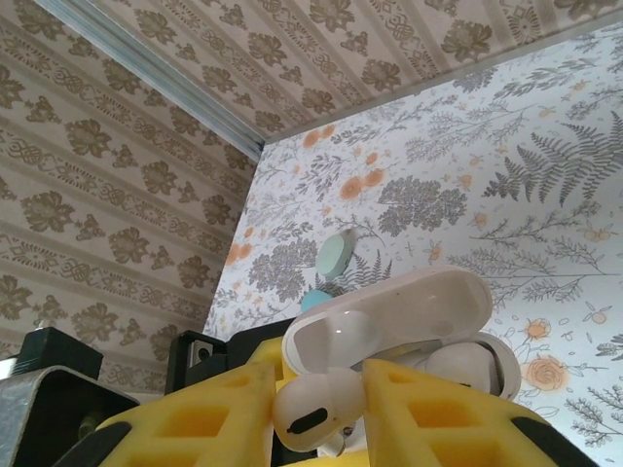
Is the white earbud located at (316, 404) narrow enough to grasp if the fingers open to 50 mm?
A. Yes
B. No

A

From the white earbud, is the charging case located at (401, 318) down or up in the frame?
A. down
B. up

B

